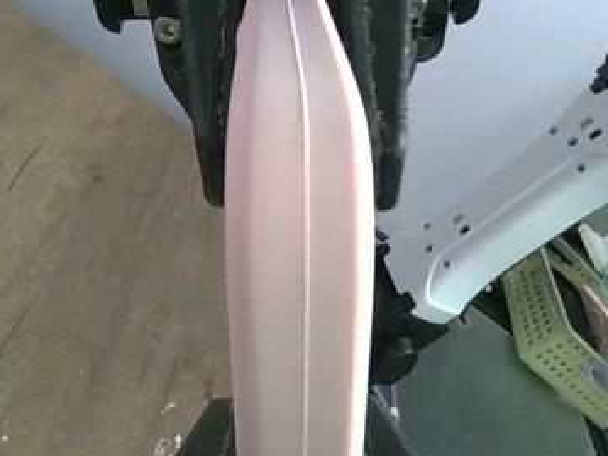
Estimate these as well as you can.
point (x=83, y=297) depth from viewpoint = 48.9 cm.
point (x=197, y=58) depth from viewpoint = 9.6 cm.
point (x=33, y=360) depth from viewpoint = 43.0 cm.
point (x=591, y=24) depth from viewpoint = 70.1 cm.
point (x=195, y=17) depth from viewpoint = 9.9 cm.
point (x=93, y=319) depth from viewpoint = 48.4 cm.
